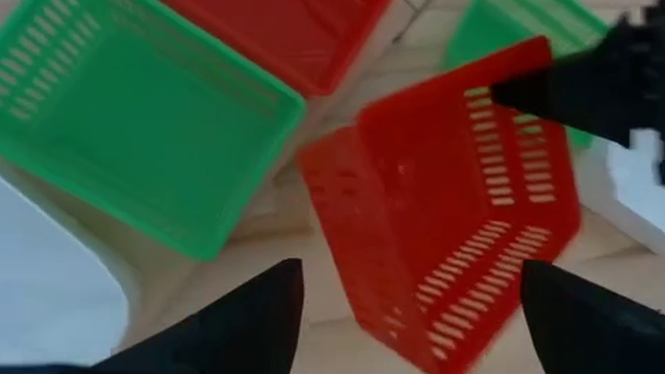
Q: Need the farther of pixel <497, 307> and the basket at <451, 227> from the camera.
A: the basket at <451, 227>
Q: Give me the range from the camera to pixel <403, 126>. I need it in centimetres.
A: 23.6 cm
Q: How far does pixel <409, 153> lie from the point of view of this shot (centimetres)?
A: 24.0 cm
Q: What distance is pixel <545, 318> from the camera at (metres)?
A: 0.088 m
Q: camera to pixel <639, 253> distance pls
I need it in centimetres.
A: 43.3 cm
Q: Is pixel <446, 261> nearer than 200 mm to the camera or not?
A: no
